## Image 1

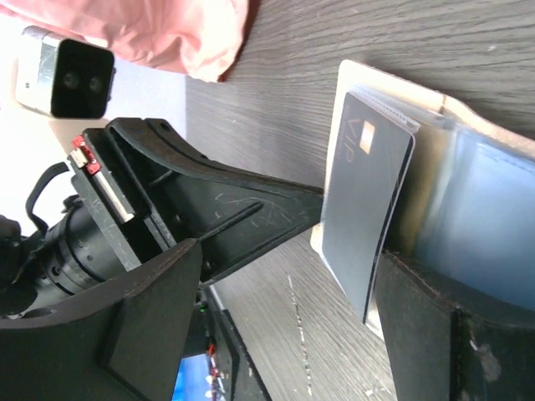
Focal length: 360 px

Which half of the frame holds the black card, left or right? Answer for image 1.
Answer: right
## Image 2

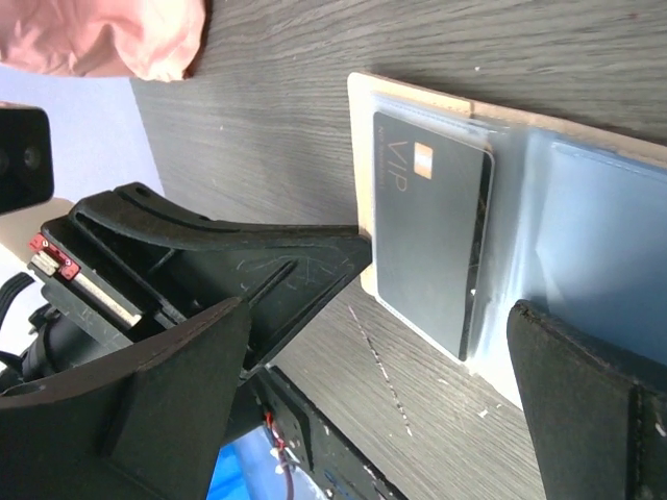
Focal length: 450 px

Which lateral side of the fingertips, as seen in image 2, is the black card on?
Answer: right
